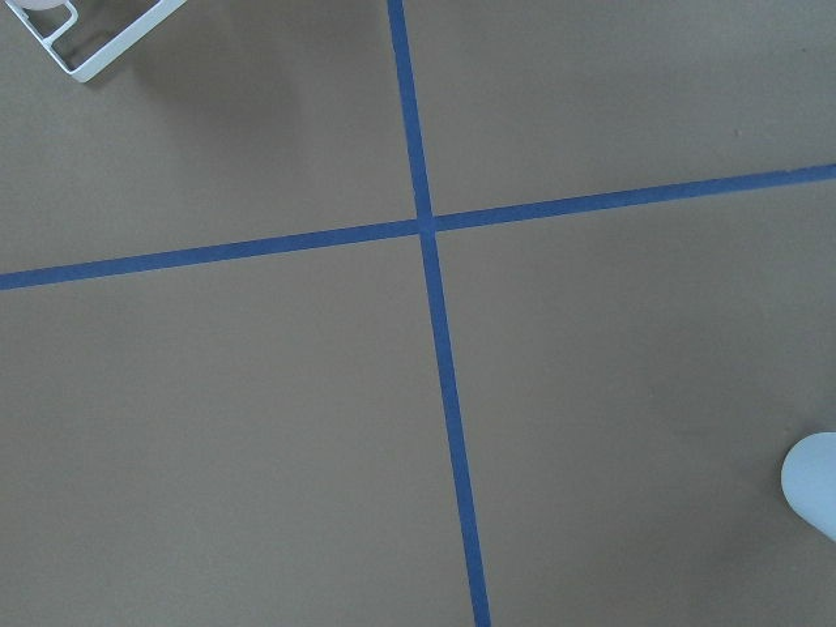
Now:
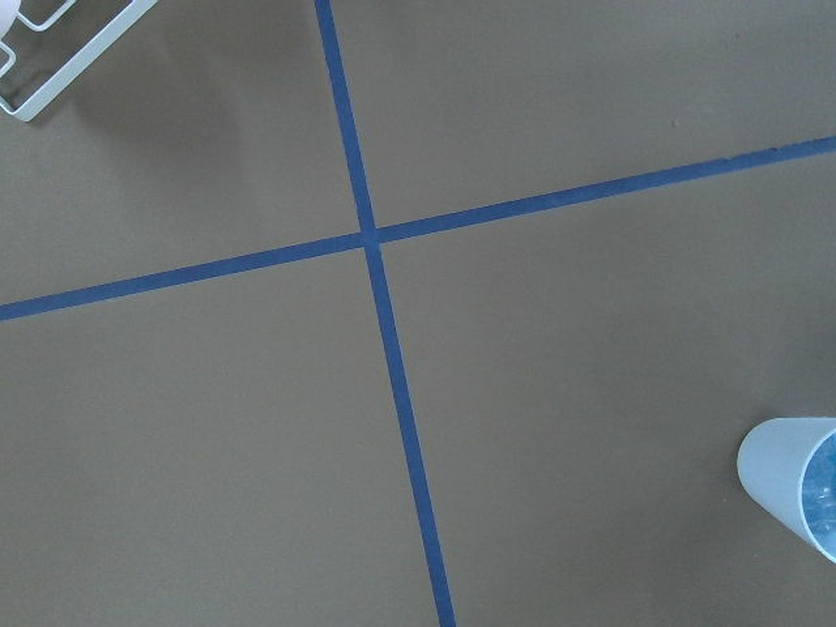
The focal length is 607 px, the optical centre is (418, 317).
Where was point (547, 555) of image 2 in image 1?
[585, 556]
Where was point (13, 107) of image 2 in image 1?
[71, 67]
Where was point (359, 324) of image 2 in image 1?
[410, 312]
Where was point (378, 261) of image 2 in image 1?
[433, 250]
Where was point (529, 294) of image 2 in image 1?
[583, 292]
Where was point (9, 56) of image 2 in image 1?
[71, 14]
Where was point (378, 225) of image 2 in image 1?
[435, 213]
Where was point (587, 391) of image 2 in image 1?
[635, 393]
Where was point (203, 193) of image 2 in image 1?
[260, 169]
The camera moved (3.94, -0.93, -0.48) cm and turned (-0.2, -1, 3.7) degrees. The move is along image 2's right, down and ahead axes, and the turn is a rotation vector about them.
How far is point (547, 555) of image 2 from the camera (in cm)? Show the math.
Match in image 1: (585, 556)
Lens distortion: small
Corrected for the turn = (585, 556) rotated by (0.2, 1, -3.7) degrees = (611, 543)
Disparity in x = 611 - 547 = 64 px
Pixels from centre = 611 - 418 = 193 px
Depth = (focal length * move right - pixels from centre * move ahead) / disparity = (607 * 3.94 - 193 * (-0.48)) / 64 = (2391.58 - (-92.64)) / 64 = 2484.22 / 64 = 38.8 cm
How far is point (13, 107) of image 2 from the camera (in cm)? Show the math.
Match in image 1: (71, 67)
Lens distortion: small
Corrected for the turn = (71, 67) rotated by (0.2, 1, -3.7) degrees = (69, 89)
Disparity in x = 69 - 13 = 56 px
Pixels from centre = 69 - 418 = -349 px
Depth = (focal length * move right - pixels from centre * move ahead) / disparity = (607 * 3.94 - (-349) * (-0.48)) / 56 = (2391.58 - 167.52) / 56 = 2224.06 / 56 = 39.7 cm
